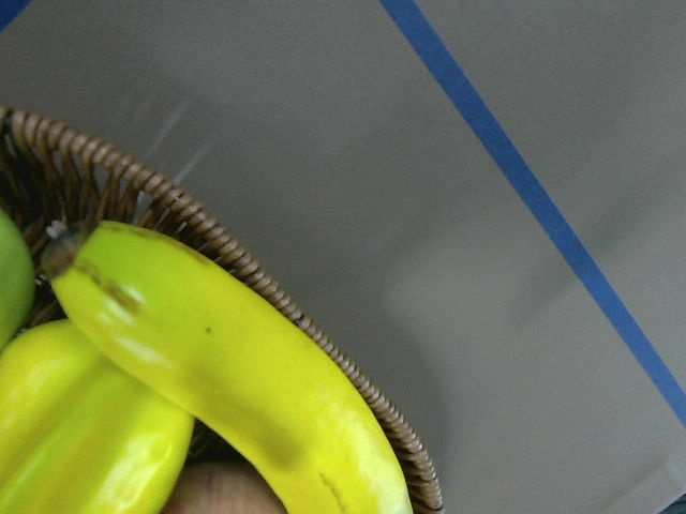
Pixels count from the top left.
The spot at pixel (598, 314) has a depth from the camera of 244 mm.
In this photo, of the spot at pixel (643, 484) and the spot at pixel (625, 240), the more distant one is the spot at pixel (643, 484).
Comparing how far the spot at pixel (291, 438) and the spot at pixel (493, 167) are from the camera, the nearer is the spot at pixel (291, 438).
The camera is separated from the spot at pixel (597, 202) by 225 mm.
Along the camera's viewing axis, the spot at pixel (586, 200) is 223 mm out.
The spot at pixel (625, 240) and the spot at pixel (643, 484) sit about 157 mm from each other.
The spot at pixel (493, 167) and the spot at pixel (291, 438) sit about 139 mm from each other.
